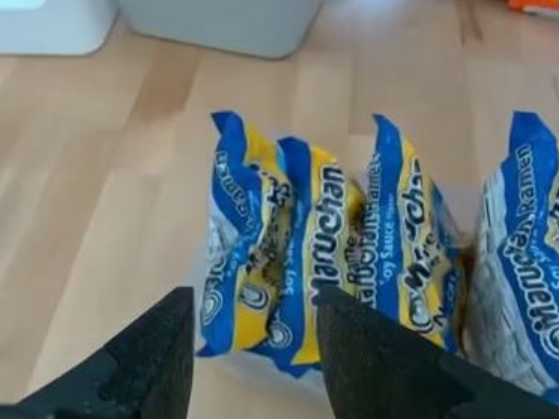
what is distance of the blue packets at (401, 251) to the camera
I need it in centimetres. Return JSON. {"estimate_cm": 23.1}
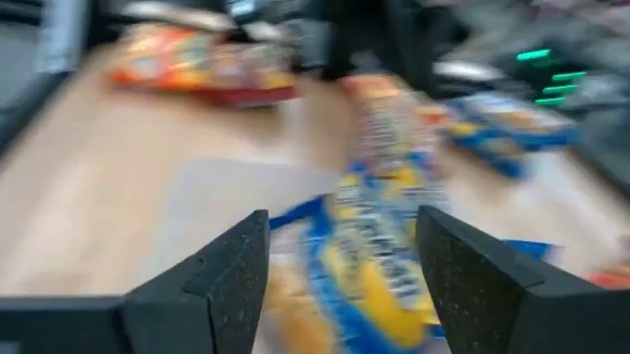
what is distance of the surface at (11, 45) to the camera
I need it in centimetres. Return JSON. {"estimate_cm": 40.2}
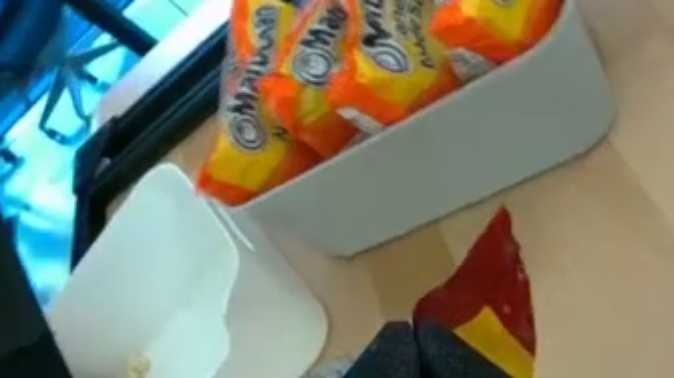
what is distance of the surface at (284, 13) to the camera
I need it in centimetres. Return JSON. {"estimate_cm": 36.3}
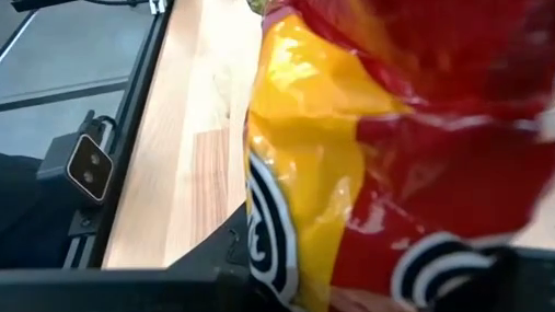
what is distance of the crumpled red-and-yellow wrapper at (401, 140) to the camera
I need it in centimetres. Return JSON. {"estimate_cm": 5.8}
